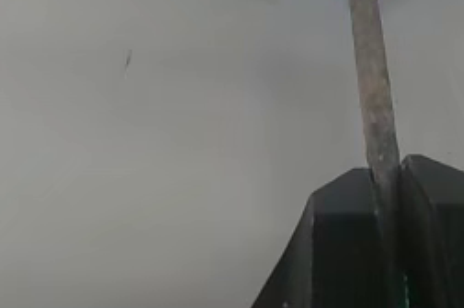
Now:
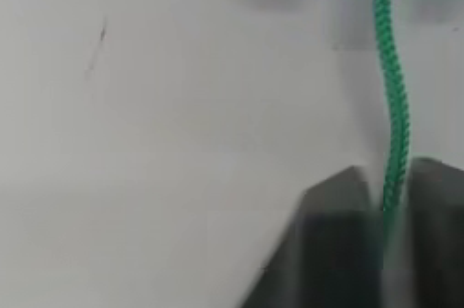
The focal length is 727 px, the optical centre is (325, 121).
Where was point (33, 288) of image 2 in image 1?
[61, 249]
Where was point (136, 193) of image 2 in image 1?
[142, 189]
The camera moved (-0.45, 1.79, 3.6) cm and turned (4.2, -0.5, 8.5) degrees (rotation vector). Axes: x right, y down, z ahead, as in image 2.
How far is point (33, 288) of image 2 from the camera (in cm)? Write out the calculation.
Match in image 1: (61, 249)
Lens distortion: small
Without the rotation = (61, 249) rotated by (-4.2, 0.5, -8.5) degrees = (90, 342)
Disparity in x = 90 - 33 = 57 px
Pixels from centre = 90 - 325 = -235 px
Depth = (focal length × move right - pixels from centre × move ahead) / disparity = (727 × (-0.45) - (-235) × 3.6) / 57 = (-327.15 - (-846)) / 57 = 518.85 / 57 = 9.1 cm
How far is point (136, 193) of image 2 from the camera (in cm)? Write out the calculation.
Match in image 1: (142, 189)
Lens distortion: small
Without the rotation = (142, 189) rotated by (-4.2, 0.5, -8.5) degrees = (163, 269)
Disparity in y = 269 - 193 = 76 px
Pixels from centre = 269 - 121 = 148 px
Depth = (focal length × move down - pixels from centre × move ahead) / disparity = (727 × 1.79 - 148 × 3.6) / 76 = (1301.33 - 532.8) / 76 = 768.53 / 76 = 10.1 cm
